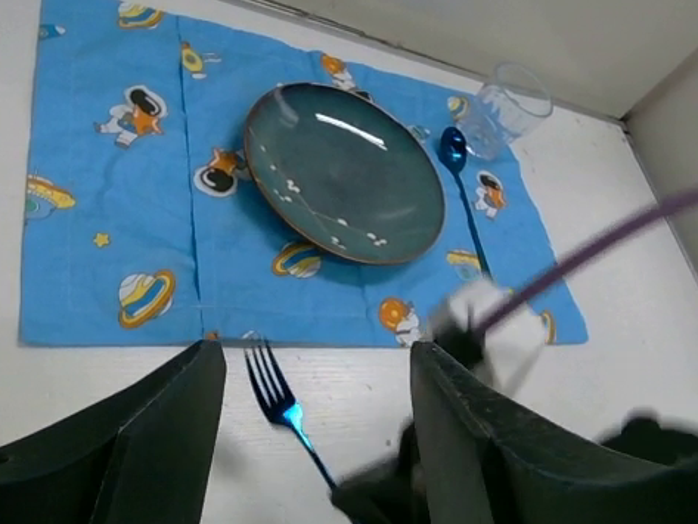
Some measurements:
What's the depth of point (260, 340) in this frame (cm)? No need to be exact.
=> roughly 45 cm
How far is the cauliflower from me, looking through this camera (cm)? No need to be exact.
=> No cauliflower in view, so I can't say.
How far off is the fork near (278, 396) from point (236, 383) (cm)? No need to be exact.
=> roughly 3 cm
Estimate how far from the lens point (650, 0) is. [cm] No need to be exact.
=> roughly 80 cm
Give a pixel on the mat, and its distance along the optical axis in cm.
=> (111, 222), 44 cm
